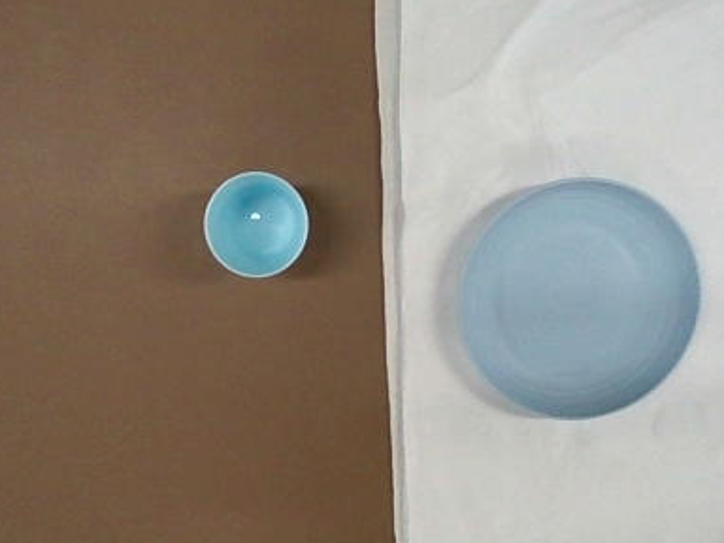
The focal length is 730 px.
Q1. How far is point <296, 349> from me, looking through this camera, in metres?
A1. 0.623 m

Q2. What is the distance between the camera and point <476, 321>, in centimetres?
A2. 62.1 cm

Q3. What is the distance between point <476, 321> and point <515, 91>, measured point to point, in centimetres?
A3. 18.9 cm

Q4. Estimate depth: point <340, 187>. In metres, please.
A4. 0.618 m

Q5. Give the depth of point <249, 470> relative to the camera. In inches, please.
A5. 24.6 in

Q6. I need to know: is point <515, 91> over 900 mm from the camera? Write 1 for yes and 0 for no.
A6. 0

